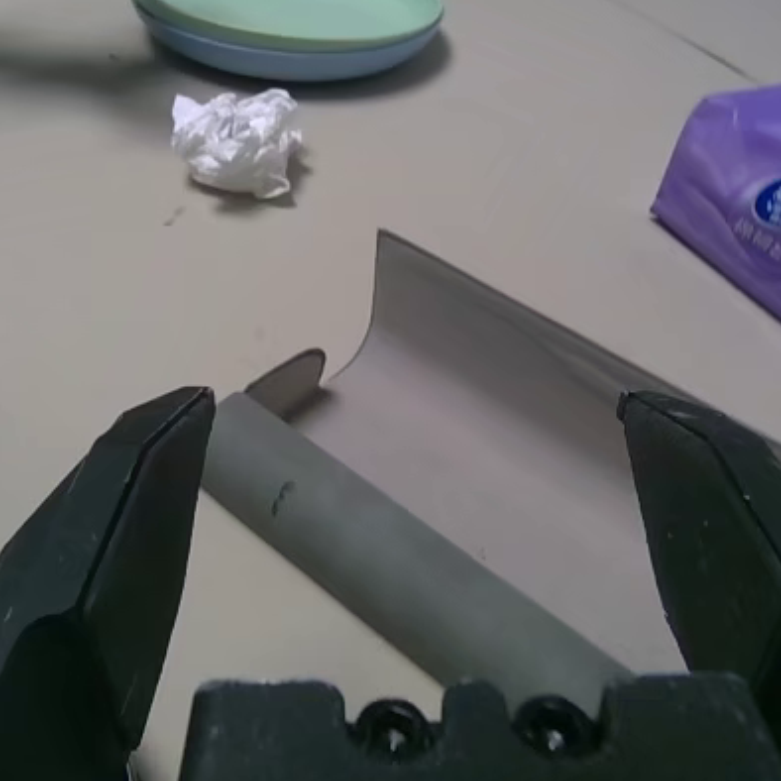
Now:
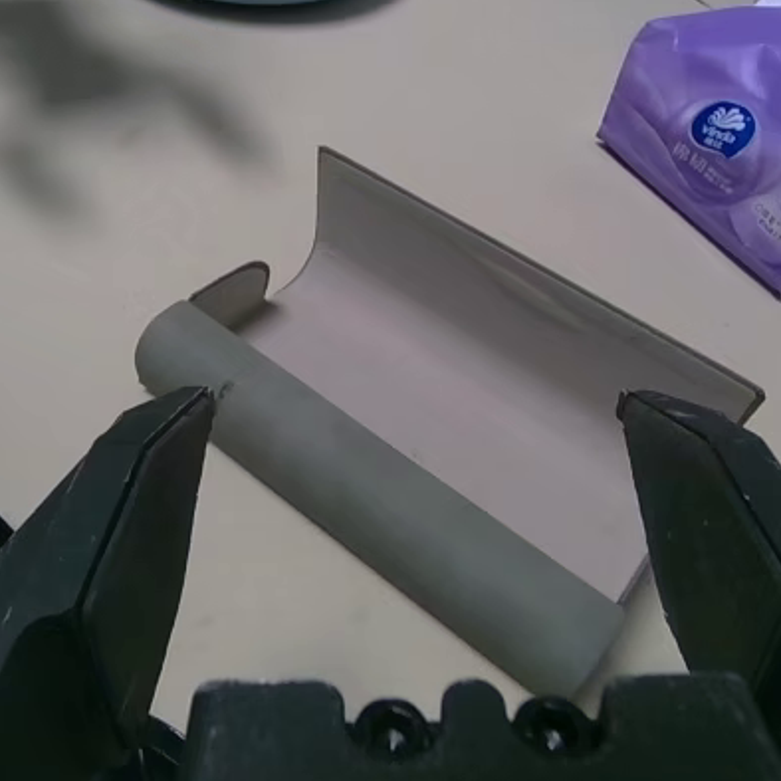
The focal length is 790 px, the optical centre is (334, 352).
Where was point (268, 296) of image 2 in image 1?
[322, 382]
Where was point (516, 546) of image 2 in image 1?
[611, 670]
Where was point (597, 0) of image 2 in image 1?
[637, 75]
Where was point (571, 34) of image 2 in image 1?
[614, 108]
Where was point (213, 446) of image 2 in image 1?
[268, 548]
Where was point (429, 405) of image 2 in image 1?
[495, 501]
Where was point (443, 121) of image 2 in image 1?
[491, 197]
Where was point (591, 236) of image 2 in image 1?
[653, 316]
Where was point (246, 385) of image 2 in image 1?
[307, 484]
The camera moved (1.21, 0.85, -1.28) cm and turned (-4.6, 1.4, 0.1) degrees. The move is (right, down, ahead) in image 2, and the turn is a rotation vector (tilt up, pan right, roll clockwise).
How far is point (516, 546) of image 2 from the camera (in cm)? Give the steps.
Same point in image 1: (611, 670)
Lens distortion: small
Corrected for the turn = (611, 670) rotated by (4.6, -1.4, -0.1) degrees = (583, 596)
Disparity in x = 583 - 516 = 67 px
Pixels from centre = 583 - 334 = 249 px
Depth = (focal length * move right - pixels from centre * move ahead) / disparity = (790 * 1.21 - 249 * (-1.28)) / 67 = (955.9 - (-318.72)) / 67 = 1274.62 / 67 = 19.0 cm
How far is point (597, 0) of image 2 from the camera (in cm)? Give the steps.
Same point in image 1: (637, 75)
Lens distortion: small
Corrected for the turn = (637, 75) rotated by (4.6, -1.4, -0.1) degrees = (624, 4)
Disparity in x = 624 - 597 = 27 px
Pixels from centre = 624 - 334 = 290 px
Depth = (focal length * move right - pixels from centre * move ahead) / disparity = (790 * 1.21 - 290 * (-1.28)) / 27 = (955.9 - (-371.2)) / 27 = 1327.1 / 27 = 49.2 cm
